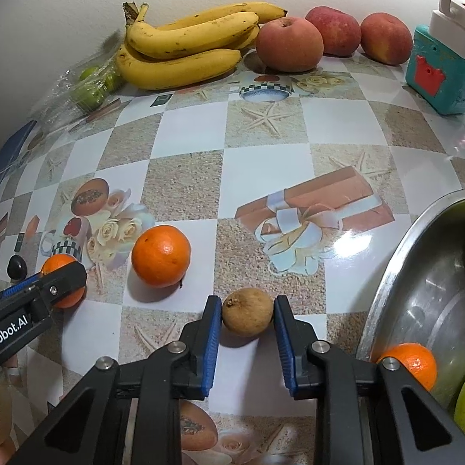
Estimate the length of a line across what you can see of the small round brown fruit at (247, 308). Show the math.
Real size ~ 2.6 cm
Endpoints: (247, 287), (247, 338)
Size in pixels = 338 - 287 = 51 px
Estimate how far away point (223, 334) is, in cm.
13.0
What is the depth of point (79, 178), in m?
0.199
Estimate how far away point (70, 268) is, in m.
0.126
